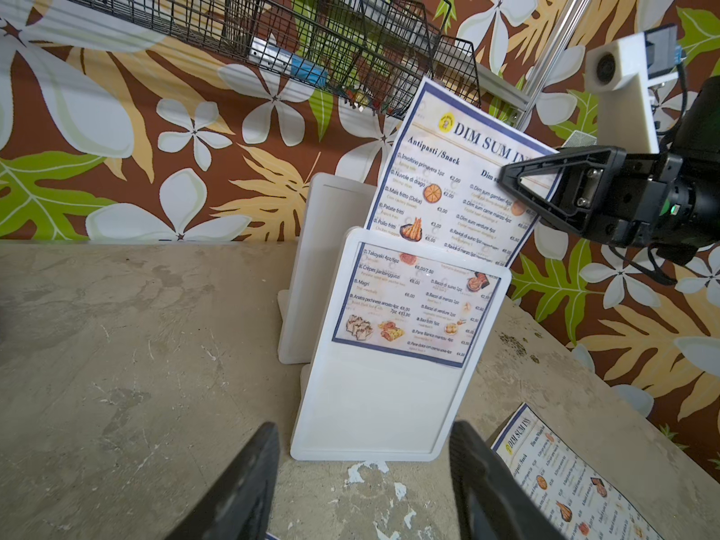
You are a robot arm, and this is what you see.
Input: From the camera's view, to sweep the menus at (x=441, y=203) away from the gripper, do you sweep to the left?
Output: no
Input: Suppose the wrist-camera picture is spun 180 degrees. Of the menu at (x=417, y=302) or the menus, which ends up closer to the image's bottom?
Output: the menus
